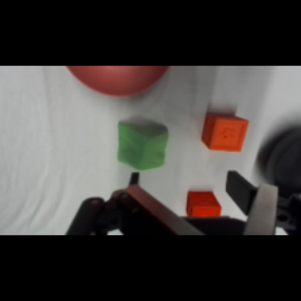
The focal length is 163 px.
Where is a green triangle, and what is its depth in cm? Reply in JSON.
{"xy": [141, 143], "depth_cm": 27.9}
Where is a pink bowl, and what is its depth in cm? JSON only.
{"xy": [117, 80], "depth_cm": 27.6}
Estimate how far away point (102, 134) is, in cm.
32.7
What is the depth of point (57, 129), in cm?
32.4
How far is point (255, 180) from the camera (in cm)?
35.7
